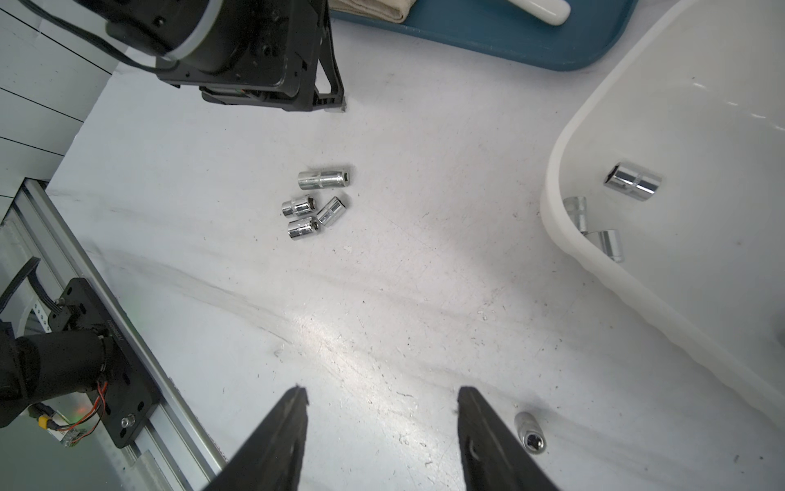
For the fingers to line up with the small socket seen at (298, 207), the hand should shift 8.2 cm left.
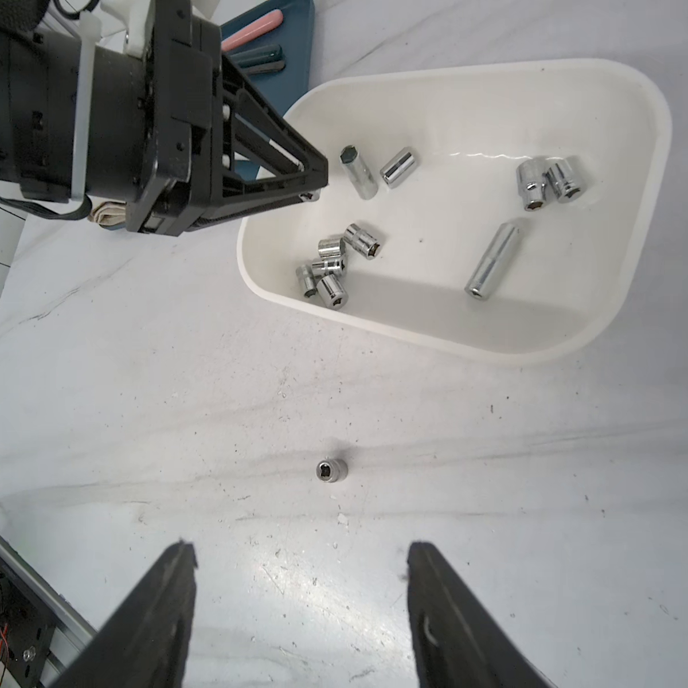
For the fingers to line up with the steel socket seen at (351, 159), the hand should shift 3.5 cm right.
